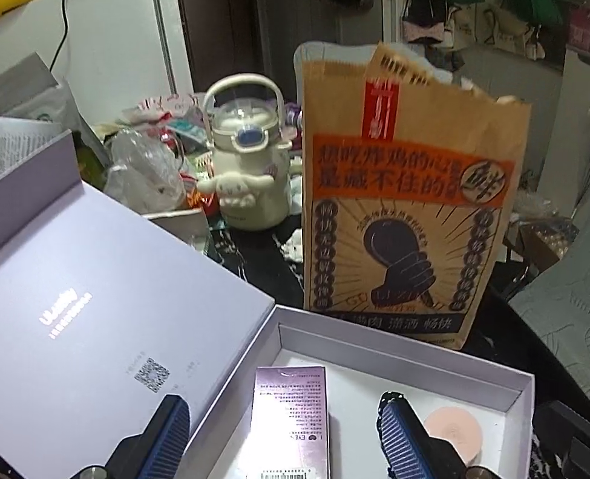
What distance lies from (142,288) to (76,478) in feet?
0.705

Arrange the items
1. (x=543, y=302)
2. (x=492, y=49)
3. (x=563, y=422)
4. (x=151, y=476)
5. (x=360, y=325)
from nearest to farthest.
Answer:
(x=151, y=476) → (x=563, y=422) → (x=360, y=325) → (x=543, y=302) → (x=492, y=49)

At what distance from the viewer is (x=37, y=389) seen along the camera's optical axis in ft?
0.612

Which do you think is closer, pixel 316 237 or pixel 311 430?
pixel 311 430

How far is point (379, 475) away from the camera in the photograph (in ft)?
0.748

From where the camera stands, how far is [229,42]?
334.3cm

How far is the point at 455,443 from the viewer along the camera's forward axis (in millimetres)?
222

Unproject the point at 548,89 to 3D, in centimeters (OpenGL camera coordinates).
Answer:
(136.4, 88.8, -156.9)

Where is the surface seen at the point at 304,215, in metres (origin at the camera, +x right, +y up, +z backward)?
(0.006, 0.016, -0.250)

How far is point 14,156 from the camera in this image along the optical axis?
13.70 inches

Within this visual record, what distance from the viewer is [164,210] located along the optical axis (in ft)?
1.337

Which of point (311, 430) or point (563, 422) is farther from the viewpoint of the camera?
point (311, 430)

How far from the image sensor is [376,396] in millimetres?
284

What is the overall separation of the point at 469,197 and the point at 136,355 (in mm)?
253

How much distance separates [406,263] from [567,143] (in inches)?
60.83

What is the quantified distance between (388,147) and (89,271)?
0.763 feet

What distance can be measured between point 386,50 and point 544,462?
342 millimetres

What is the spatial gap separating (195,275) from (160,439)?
212mm

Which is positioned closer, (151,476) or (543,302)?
(151,476)

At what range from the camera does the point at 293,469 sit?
190 millimetres

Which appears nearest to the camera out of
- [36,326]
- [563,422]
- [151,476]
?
[151,476]

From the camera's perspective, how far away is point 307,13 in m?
2.460

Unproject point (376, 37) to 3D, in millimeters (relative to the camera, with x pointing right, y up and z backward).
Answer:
(438, 1118, -1785)
